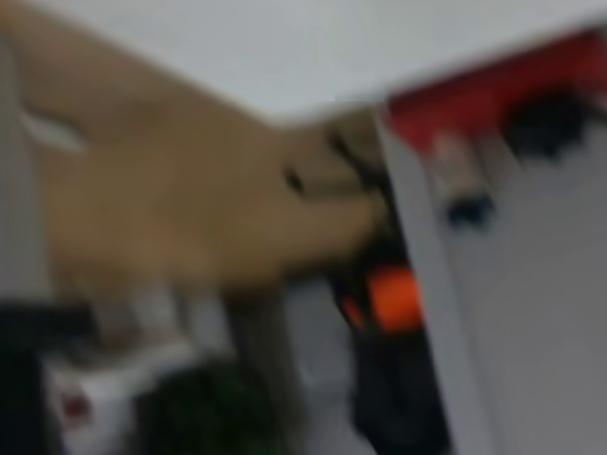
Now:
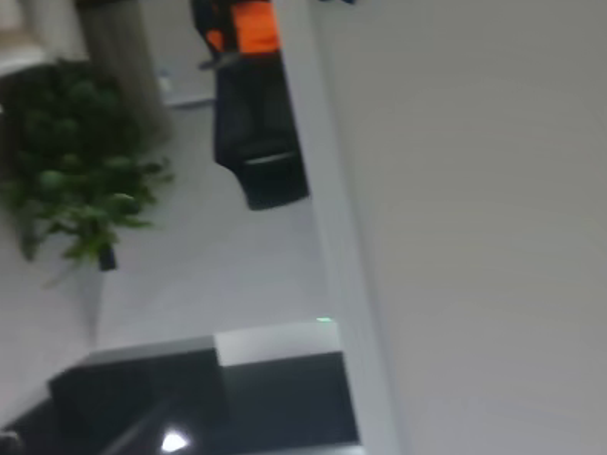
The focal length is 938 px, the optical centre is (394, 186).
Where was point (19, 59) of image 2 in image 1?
[169, 355]
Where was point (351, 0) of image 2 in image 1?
[479, 227]
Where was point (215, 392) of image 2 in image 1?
out of view
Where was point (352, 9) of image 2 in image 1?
[481, 239]
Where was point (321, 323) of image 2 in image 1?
out of view
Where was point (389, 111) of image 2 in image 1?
[524, 331]
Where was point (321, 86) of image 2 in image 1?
[456, 313]
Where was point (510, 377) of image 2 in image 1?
out of view
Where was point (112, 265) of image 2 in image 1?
out of view
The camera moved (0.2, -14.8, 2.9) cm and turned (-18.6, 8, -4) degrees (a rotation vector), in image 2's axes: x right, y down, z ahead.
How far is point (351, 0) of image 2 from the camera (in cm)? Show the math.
In image 1: (479, 227)
Lens distortion: small
With the camera's turn undone = (479, 227) rotated by (18.6, -8, 4) degrees = (355, -83)
Parallax in y = -83 - 0 = -83 px
Pixels from centre = -83 - 186 = -269 px
Depth = (focal length * move down - pixels from centre * move ahead) / parallax = (938 * (-14.8) - (-269) * 2.9) / (-83) = (-13882.4 - (-780.1)) / (-83) = -13102.3 / (-83) = 157.9 cm
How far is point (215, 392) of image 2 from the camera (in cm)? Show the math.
In image 1: out of view, so can't triangulate
Estimated depth ~ 506.1 cm
